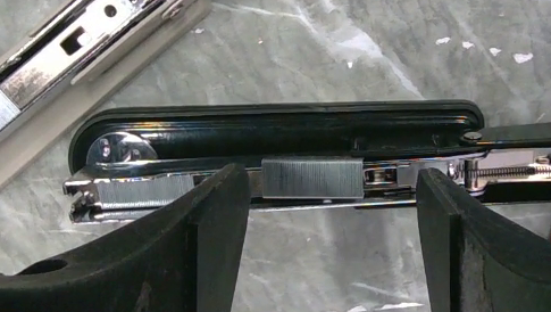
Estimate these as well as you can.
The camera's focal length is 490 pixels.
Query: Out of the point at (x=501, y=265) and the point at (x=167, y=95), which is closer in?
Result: the point at (x=501, y=265)
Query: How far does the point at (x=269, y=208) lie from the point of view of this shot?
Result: about 17.9 cm
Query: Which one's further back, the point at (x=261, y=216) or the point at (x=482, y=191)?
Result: the point at (x=261, y=216)
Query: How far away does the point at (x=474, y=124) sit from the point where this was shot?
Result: about 17.1 cm
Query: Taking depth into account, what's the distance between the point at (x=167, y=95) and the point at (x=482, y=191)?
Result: about 12.1 cm
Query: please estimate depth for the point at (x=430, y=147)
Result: about 16.2 cm
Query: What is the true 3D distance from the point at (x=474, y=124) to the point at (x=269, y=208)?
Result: about 8.0 cm
